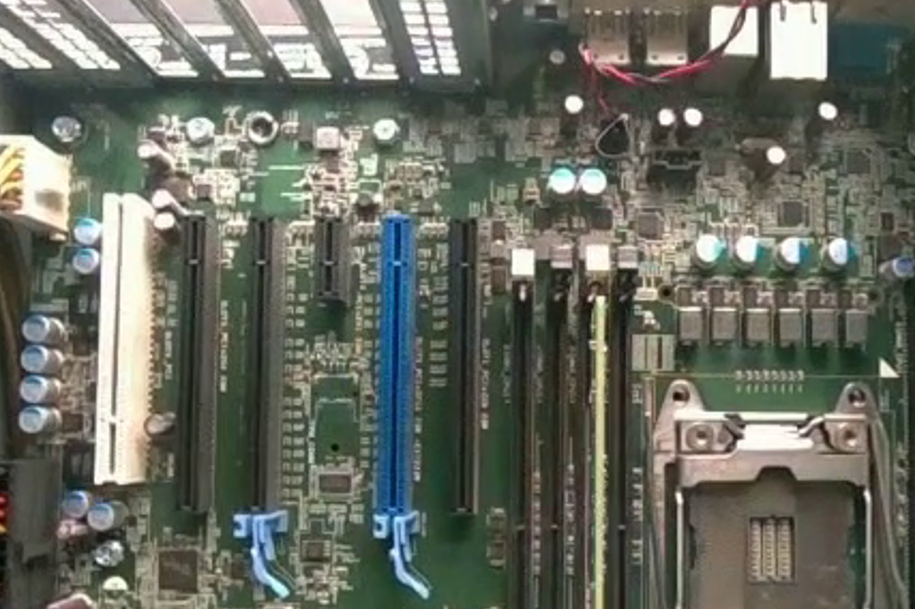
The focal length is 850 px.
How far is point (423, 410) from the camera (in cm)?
26.3
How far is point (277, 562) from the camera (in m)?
0.260
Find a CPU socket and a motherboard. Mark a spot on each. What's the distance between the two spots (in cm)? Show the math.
CPU socket: at (763, 535), depth ≈ 26.2 cm
Motherboard: at (333, 406), depth ≈ 26.3 cm
Offset across the image ≈ 14.0 cm
Depth offset = 26.3 - 26.2 = 0.1 cm
Total distance = sqrt(offset across the image^2 + depth offset^2) = sqrt(14.0^2 + 0.1^2) = 14.0 cm
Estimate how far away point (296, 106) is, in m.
0.267
